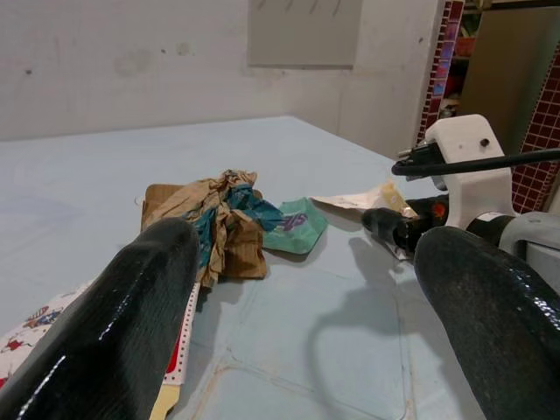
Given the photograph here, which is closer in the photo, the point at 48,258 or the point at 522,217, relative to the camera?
the point at 522,217

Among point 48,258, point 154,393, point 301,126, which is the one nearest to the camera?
point 154,393

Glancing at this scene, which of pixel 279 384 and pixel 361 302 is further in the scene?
pixel 361 302

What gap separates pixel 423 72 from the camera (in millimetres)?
991

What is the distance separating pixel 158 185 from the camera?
0.314m

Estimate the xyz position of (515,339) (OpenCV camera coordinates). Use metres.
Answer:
(0.043, 0.024, 0.065)

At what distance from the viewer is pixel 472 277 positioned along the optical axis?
0.078m

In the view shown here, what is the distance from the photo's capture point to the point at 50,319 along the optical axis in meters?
0.218

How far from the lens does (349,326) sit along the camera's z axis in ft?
0.795

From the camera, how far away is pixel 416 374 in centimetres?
20.8

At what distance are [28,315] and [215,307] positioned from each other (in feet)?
0.415

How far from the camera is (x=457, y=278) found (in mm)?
83

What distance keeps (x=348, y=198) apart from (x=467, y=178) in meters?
0.191

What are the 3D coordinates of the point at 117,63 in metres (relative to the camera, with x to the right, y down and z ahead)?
(-0.346, -0.307, 0.739)

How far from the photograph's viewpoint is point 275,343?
0.744 feet

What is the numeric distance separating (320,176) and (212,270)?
0.286 meters

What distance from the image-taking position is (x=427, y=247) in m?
0.098

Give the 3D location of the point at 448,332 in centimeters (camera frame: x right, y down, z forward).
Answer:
(4.1, 3.0, 8.8)

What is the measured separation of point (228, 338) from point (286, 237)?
123 mm

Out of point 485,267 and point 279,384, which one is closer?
point 485,267

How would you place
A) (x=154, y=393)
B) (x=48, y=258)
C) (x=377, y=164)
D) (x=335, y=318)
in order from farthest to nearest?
(x=377, y=164) > (x=48, y=258) > (x=335, y=318) > (x=154, y=393)

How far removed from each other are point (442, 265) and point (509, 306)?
2.4 cm

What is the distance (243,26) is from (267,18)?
0.057 metres
